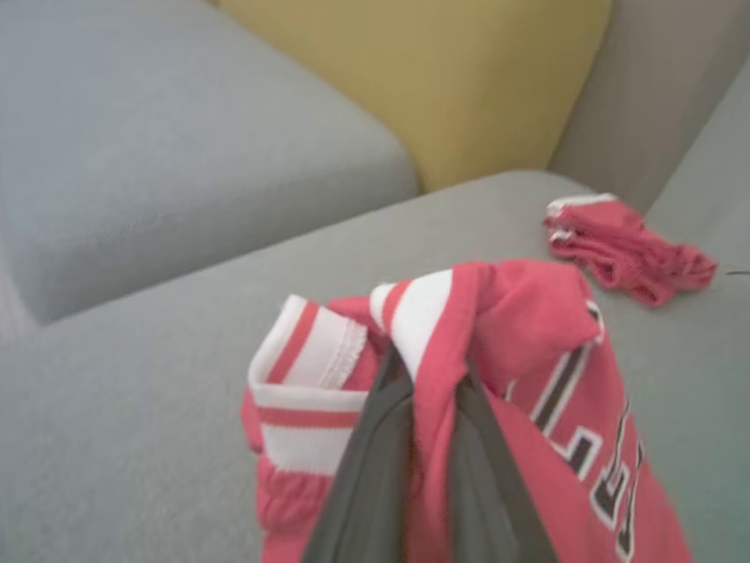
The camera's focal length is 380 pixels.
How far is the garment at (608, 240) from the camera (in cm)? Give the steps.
Actual size ≈ 17.0 cm
Edges: (550, 204), (685, 289)
Apparent size = sqrt((685 - 550)^2 + (289 - 204)^2) = 160 px
Distance = focal length * actual size / apparent size = 380 * 17.0 / 160 = 40.4 cm
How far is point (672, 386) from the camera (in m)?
0.331
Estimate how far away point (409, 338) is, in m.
0.082
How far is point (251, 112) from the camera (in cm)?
59.5
